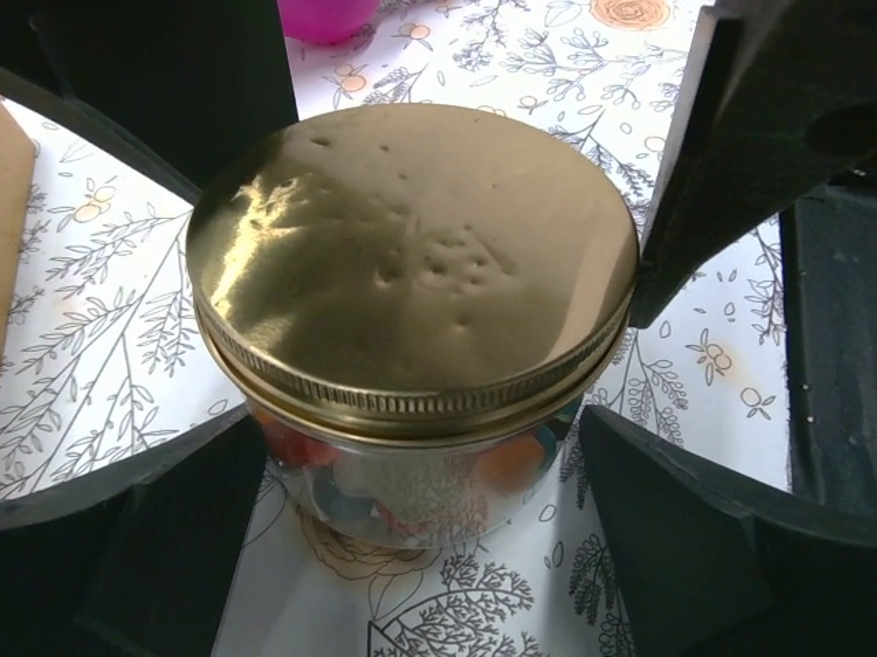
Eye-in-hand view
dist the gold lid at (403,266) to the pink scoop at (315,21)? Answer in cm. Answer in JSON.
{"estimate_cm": 18.2}
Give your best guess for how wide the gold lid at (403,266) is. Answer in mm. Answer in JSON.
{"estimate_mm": 74}
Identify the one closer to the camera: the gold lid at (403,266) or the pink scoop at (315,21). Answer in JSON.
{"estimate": "gold lid"}
